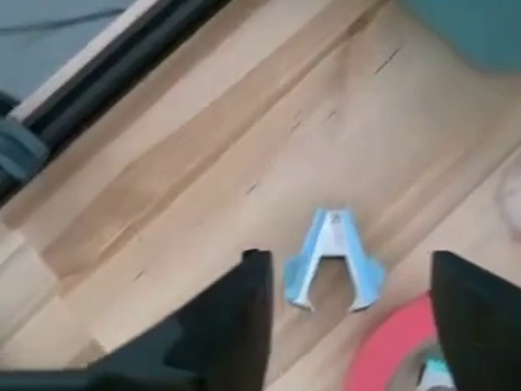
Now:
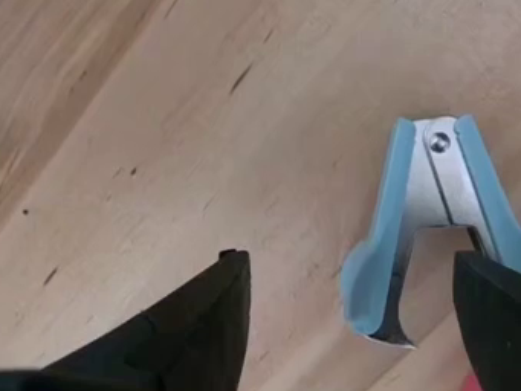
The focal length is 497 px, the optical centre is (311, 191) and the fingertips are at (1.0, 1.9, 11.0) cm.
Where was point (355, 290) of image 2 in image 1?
[289, 278]
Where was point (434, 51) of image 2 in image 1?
[338, 183]
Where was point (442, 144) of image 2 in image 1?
[336, 220]
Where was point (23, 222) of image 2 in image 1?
[136, 243]
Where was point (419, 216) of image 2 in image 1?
[323, 250]
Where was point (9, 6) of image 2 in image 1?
[162, 147]
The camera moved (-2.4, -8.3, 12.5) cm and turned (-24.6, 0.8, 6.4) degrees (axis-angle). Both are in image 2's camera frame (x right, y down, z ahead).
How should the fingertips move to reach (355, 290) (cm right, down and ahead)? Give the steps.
In image 1: (289, 278)
Lens distortion: small
With the camera's turn undone = (289, 278) rotated by (24.6, -0.8, -6.4) degrees = (279, 64)
Disparity in y = 64 - 290 = -226 px
Pixels from centre = 64 - 191 = -127 px
Depth = (focal length · move down - pixels from centre · move ahead) / disparity = (497 · (-8.3) - (-127) · 12.5) / (-226) = (-4125.1 - (-1587.5)) / (-226) = -2537.6 / (-226) = 11.2 cm
Right of the camera = (x - centre x) · depth / focal length = (355 - 311) · 11.2 / 497 = 1.0 cm
Down from the camera = (y - centre y) · depth / focal length = (290 - 191) · 11.2 / 497 = 2.2 cm
Offset = (right, down, depth) - fingertips = (1.0, 2.2, 11.2) - (1.0, 1.9, 11.0) = (0.0, 0.3, 0.2) cm
Between the fingers? yes
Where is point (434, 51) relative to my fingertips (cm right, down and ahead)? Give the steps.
In image 1: (338, 183)
Lens distortion: small
With the camera's turn undone = (338, 183) rotated by (24.6, -0.8, -6.4) degrees = (319, -49)
Disparity in x = 319 - 434 = -115 px
Pixels from centre = 319 - 311 = 8 px
Depth = (focal length · move right - pixels from centre · move ahead) / disparity = (497 · (-2.4) - 8 · 12.5) / (-115) = (-1192.8 - 100) / (-115) = -1292.8 / (-115) = 11.2 cm
Right of the camera = (x - centre x) · depth / focal length = (434 - 311) · 11.2 / 497 = 2.8 cm
Down from the camera = (y - centre y) · depth / focal length = (51 - 191) · 11.2 / 497 = -3.2 cm
Offset = (right, down, depth) - fingertips = (2.8, -3.2, 11.2) - (1.0, 1.9, 11.0) = (1.8, -5.1, 0.2) cm
Between the fingers? no
